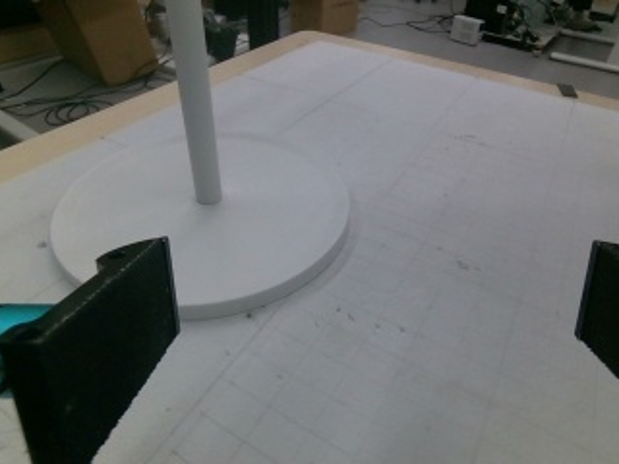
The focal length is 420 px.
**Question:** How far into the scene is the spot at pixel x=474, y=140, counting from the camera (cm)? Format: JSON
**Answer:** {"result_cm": 43}

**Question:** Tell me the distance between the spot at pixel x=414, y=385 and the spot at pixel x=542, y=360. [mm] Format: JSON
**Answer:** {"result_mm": 77}

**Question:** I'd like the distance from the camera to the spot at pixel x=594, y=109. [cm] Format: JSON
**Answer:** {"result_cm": 51}

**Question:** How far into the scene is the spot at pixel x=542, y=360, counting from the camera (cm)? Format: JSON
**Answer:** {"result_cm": 23}

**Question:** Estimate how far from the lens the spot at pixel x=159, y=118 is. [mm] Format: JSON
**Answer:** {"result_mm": 442}

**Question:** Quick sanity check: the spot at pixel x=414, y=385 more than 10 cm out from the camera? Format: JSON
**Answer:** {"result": true}

